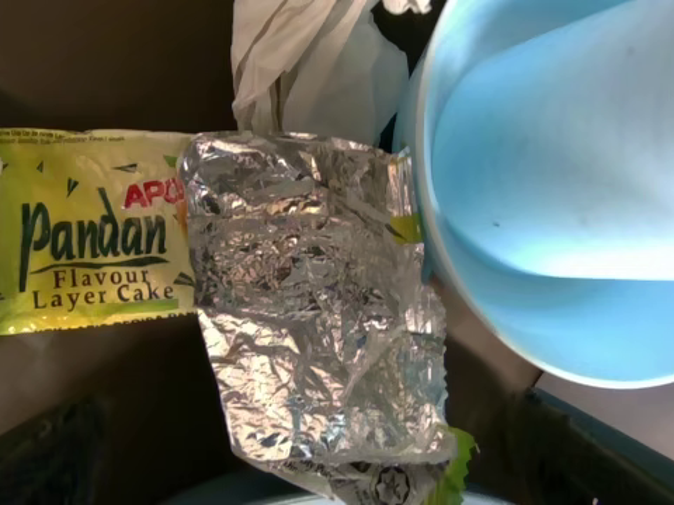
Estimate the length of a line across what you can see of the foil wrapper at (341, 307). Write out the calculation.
Physical size ≈ 5.6 cm
Opposite edges: (202, 325), (436, 295)
Apparent size = √((436 - 202)² + (325 - 295)²) = 236 px
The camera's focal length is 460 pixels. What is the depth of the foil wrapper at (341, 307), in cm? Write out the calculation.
Distance = focal length × physical size / apparent size = 460 × 5.6 / 236 = 10.9 cm
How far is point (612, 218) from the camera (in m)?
0.093
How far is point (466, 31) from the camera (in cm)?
11.9
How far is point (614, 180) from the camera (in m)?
0.089
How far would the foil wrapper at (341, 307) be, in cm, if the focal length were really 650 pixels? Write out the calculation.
Distance = focal length × physical size / apparent size = 650 × 5.6 / 236 = 15.4 cm
